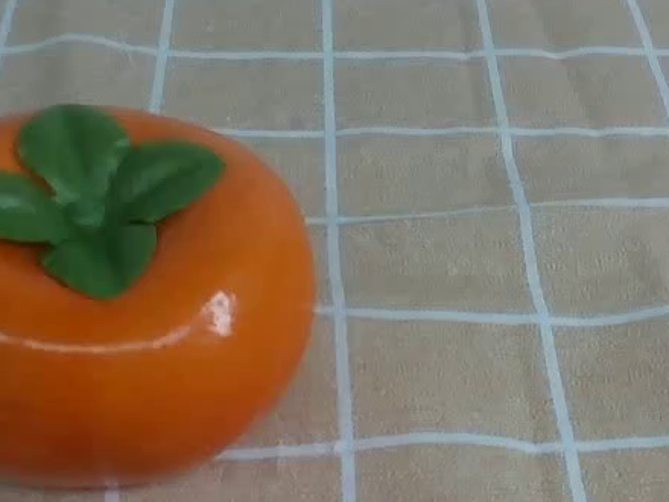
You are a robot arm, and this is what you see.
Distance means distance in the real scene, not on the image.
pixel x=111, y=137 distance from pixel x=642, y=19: 22 centimetres
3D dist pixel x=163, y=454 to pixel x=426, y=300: 9 centimetres
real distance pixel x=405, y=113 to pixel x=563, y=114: 4 centimetres
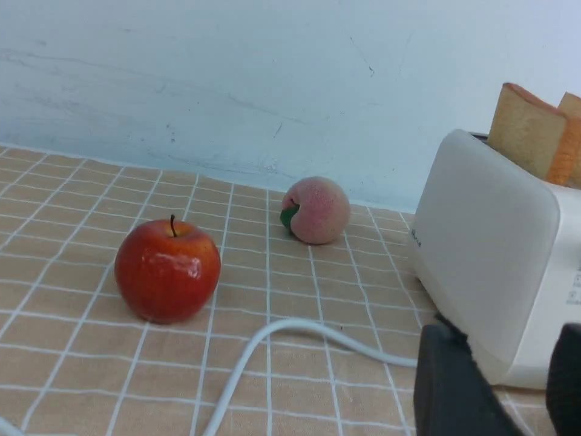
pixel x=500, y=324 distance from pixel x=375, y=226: 35 centimetres
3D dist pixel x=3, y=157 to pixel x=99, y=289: 31 centimetres
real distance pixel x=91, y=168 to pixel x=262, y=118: 24 centimetres
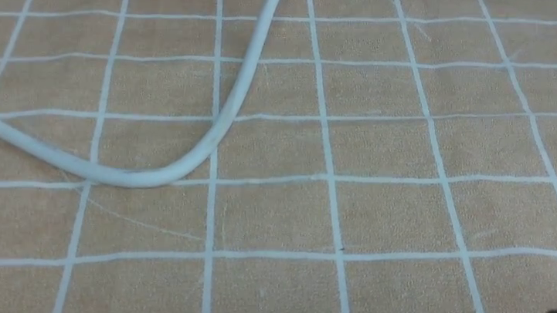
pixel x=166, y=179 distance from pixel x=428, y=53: 15 centimetres
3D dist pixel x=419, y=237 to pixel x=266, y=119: 9 centimetres
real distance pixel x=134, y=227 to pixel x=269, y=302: 6 centimetres
